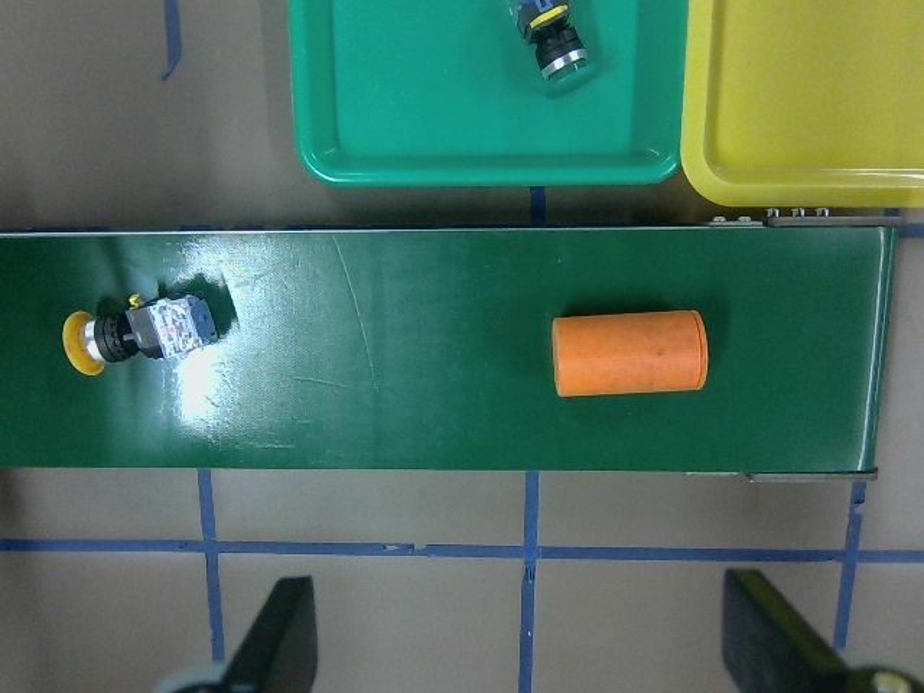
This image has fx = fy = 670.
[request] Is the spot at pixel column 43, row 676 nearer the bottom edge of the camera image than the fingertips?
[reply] Yes.
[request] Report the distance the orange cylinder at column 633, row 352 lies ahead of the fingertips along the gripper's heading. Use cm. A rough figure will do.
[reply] I'd say 22 cm.
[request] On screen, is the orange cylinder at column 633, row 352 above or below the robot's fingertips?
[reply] In the shot, the orange cylinder at column 633, row 352 is above the robot's fingertips.
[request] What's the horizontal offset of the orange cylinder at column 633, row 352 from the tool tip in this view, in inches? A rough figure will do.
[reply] 3 in right, more or less.
